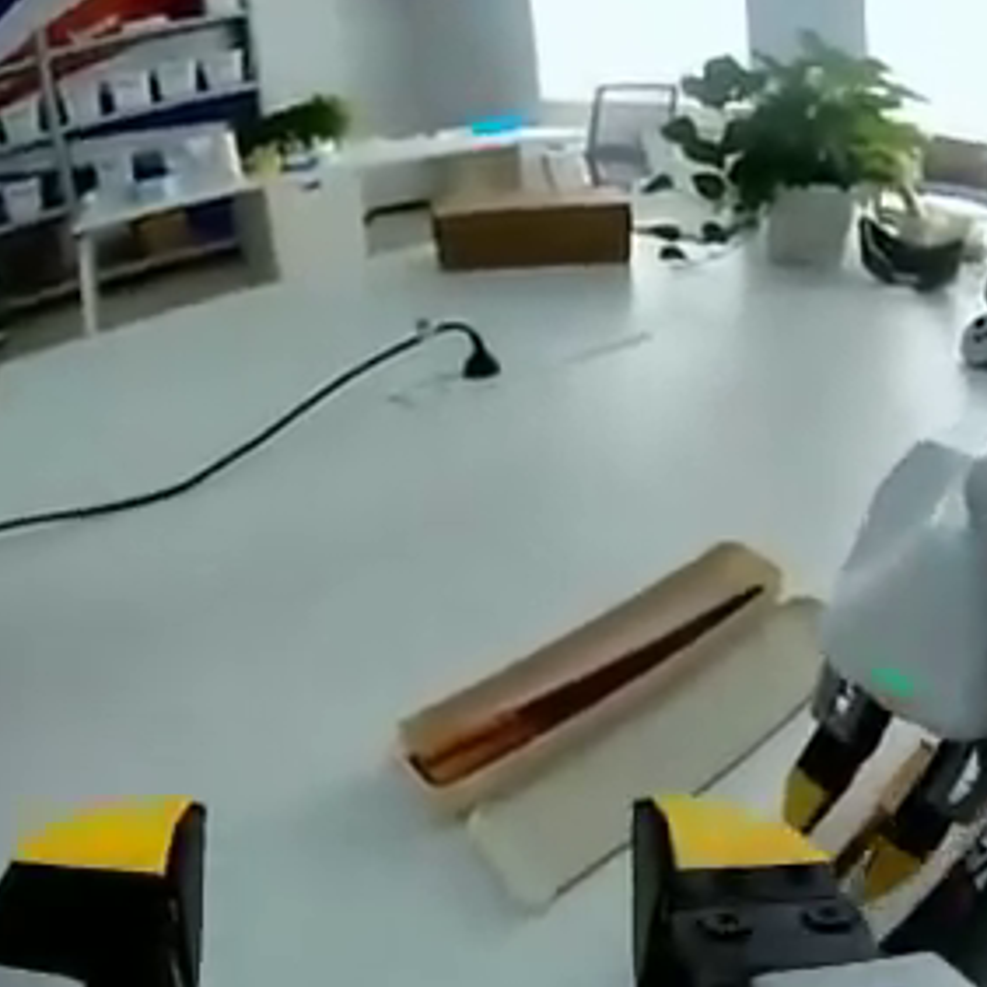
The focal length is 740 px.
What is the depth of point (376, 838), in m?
0.303
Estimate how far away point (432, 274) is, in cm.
111.2
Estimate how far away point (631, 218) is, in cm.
104.4
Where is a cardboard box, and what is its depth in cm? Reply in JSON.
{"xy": [498, 222], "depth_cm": 106.4}
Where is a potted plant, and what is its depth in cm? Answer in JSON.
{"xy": [803, 134], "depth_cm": 91.1}
